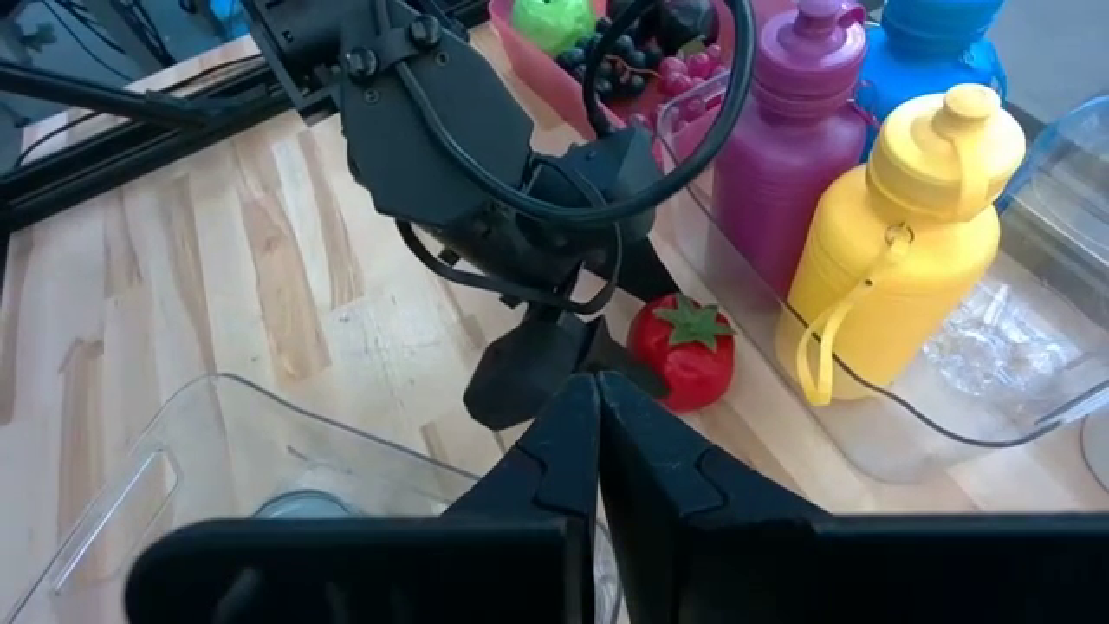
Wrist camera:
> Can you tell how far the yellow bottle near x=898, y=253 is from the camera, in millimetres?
Roughly 228 millimetres from the viewpoint.
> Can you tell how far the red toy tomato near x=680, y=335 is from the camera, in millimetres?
Roughly 317 millimetres from the viewpoint.
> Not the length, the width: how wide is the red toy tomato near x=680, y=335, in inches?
I'd say 2.0 inches.
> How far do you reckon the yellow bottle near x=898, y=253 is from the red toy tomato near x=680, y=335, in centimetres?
Roughly 11.9 centimetres.
